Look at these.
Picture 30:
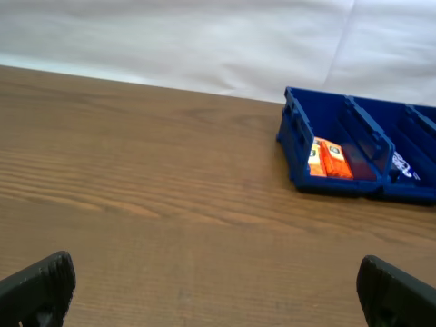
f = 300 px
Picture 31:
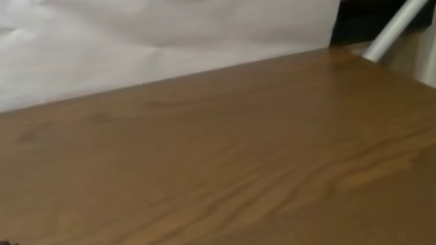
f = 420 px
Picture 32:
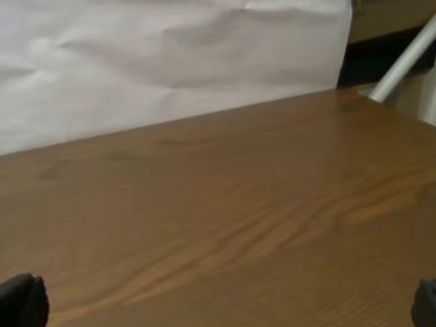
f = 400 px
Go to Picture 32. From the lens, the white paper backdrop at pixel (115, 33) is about 54.3cm away.
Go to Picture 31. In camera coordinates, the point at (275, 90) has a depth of 60.7cm.
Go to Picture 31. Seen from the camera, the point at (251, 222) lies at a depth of 36.4cm.
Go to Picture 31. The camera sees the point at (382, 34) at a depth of 78.6cm.
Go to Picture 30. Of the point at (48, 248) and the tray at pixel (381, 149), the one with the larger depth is the tray at pixel (381, 149).
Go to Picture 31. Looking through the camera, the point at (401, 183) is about 40.5cm away.
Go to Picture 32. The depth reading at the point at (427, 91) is 86.6cm.
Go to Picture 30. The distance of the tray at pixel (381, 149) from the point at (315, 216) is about 11.5cm.
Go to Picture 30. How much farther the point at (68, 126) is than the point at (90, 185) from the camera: 9.5cm.
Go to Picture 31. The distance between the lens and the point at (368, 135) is 48.8cm.
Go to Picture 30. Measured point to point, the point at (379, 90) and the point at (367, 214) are 33.0cm apart.
